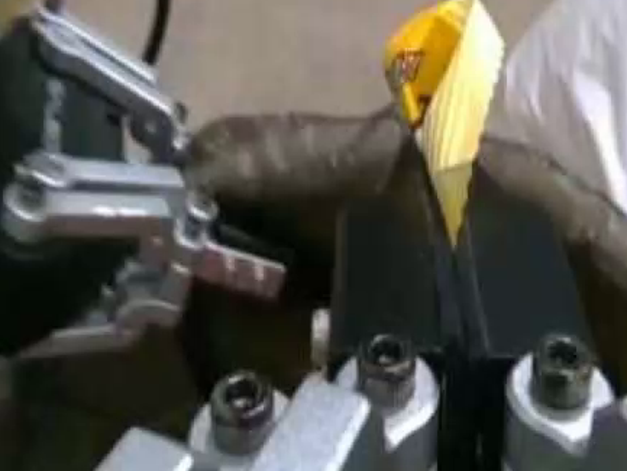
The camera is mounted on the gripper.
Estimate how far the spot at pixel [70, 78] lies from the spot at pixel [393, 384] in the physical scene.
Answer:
Close to 18.6 centimetres.
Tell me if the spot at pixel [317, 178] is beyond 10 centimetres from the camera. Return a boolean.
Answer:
true
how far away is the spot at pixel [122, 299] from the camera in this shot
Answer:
It's about 23.3 centimetres away.
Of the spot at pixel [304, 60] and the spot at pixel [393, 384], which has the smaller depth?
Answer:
The spot at pixel [393, 384].
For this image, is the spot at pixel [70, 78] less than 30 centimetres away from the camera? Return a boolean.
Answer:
true
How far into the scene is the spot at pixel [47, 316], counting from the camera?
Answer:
23.2 centimetres.
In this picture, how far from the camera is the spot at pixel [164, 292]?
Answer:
It's roughly 23.2 centimetres from the lens.
